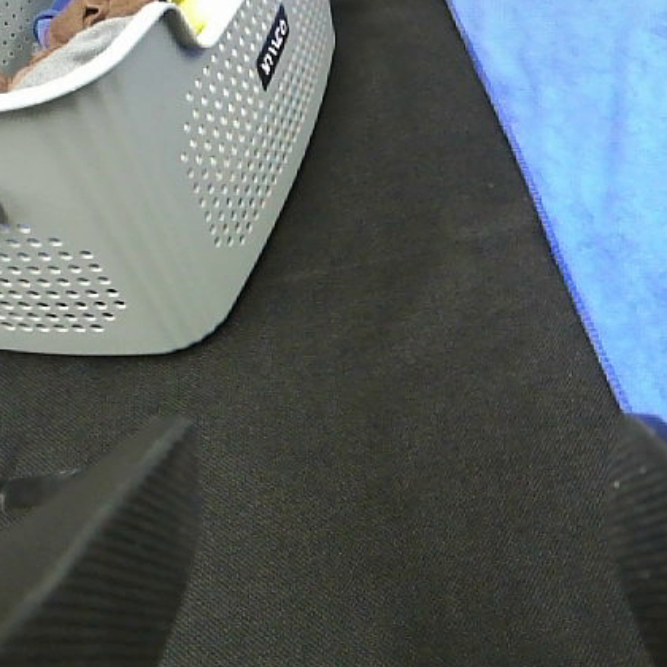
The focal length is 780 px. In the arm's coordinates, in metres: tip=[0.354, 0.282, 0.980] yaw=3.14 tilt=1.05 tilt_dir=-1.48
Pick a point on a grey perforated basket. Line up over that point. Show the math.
Grey perforated basket: at (137, 237)
Where the gripper would land: below the picture
Offset right in the picture ~ -0.144 m
Offset up in the picture ~ 0.192 m
Picture right, in the arm's axes = (cos(yaw), sin(yaw)) = (cos(3.14), sin(3.14)) = (-1.000, 0.002)
Picture up, in the arm's axes = (-sin(yaw), cos(yaw)) = (-0.002, -1.000)
Move = offset right * picture right + offset up * picture up = -0.144 * (-1.000, 0.002) + 0.192 * (-0.002, -1.000) = (0.144, -0.192) m
Target = tip + move = (0.354, 0.282) + (0.144, -0.192) = (0.498, 0.090) m
Length of the move = sqrt(0.144**2 + (-0.192)**2) = 0.240 m
Lined up already (within 0.02 m)? 0.240 >= 0.02, so no
